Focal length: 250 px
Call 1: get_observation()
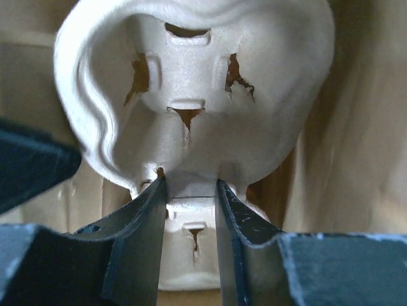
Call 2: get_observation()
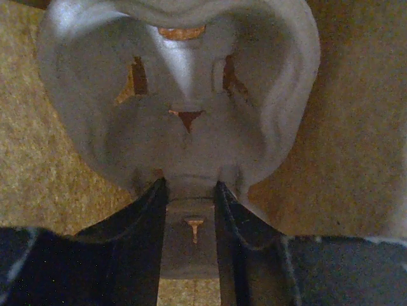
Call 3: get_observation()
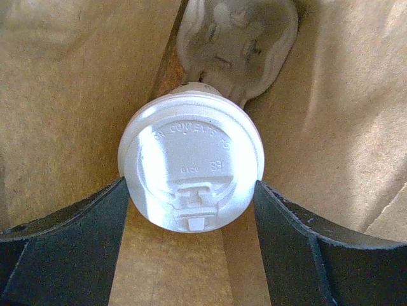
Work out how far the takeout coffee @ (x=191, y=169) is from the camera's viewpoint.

Somewhere near 142 mm.

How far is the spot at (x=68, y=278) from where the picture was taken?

Around 78 mm.

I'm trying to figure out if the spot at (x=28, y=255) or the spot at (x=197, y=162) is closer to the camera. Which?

The spot at (x=28, y=255) is the nearer one.

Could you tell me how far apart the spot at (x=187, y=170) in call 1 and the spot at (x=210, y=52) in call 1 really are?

It's about 63 mm.

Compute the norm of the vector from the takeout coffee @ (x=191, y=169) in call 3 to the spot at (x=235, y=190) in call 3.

I get 29 mm.

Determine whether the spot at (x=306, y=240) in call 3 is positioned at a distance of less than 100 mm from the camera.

yes

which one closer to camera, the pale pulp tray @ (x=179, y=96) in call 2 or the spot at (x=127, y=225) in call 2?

Closer: the spot at (x=127, y=225) in call 2

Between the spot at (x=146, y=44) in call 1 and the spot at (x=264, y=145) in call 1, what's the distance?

My estimate is 78 mm.

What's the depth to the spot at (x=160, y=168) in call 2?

About 137 mm from the camera.

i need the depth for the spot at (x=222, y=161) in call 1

It's roughly 141 mm from the lens.

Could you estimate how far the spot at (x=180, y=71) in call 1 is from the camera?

Approximately 129 mm.

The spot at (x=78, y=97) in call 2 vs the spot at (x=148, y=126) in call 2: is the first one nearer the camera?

yes

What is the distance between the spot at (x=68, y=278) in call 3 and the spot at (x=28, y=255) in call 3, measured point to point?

About 23 mm apart.

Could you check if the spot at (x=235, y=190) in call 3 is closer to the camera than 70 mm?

no

